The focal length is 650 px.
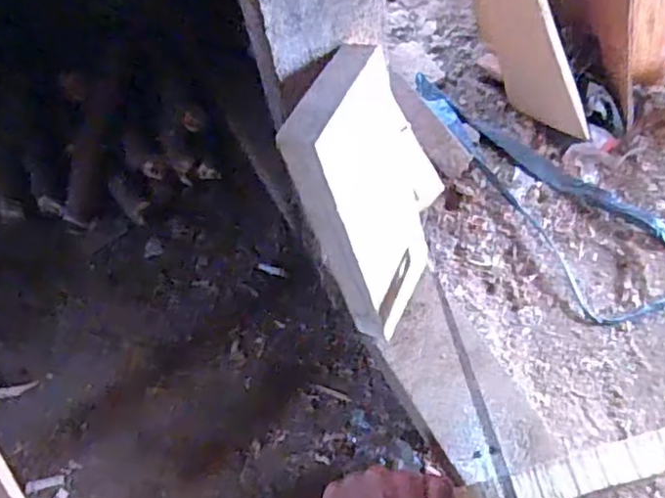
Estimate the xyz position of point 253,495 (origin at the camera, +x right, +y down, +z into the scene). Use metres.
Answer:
(-0.072, 0.231, 0.606)

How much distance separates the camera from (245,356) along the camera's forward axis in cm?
67.1

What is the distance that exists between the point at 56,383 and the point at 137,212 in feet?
0.662

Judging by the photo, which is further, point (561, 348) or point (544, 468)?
point (561, 348)

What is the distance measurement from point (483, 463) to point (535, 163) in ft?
1.490

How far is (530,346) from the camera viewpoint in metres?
0.690

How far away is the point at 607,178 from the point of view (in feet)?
2.684

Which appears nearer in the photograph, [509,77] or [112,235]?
[112,235]

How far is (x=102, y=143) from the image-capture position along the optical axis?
0.778 metres

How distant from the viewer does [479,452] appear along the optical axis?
1.707 feet

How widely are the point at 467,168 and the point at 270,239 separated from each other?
265 millimetres

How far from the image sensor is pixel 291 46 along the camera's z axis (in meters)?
0.440

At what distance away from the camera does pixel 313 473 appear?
0.613 metres

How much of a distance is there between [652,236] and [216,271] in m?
0.534

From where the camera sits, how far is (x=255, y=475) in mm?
616

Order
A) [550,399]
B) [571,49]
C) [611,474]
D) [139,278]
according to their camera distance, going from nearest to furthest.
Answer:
[611,474], [550,399], [139,278], [571,49]

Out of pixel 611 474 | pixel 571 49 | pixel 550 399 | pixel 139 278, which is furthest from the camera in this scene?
pixel 571 49

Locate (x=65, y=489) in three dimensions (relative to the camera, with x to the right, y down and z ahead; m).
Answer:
(-0.243, 0.222, 0.617)

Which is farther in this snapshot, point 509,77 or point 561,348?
point 509,77

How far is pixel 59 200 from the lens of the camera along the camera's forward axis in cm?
76.7

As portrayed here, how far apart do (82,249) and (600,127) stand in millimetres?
659

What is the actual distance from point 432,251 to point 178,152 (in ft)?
1.019

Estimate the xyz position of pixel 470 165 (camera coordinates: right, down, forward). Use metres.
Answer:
(0.177, -0.105, 0.811)
